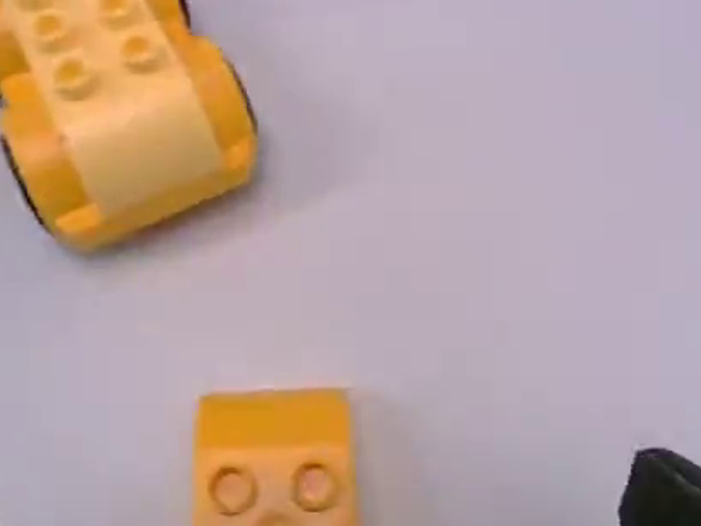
the studded block at [276, 521] depth (from camera): 12.4cm.
the spot at pixel [667, 357] camera distance: 16.9cm.
real distance the spot at pixel [223, 264] to the spot at pixel [48, 393]: 5.3cm.
direct distance the spot at pixel [667, 357]–the studded block at [276, 521]: 10.4cm.
the spot at pixel [391, 297] z-depth: 17.2cm.
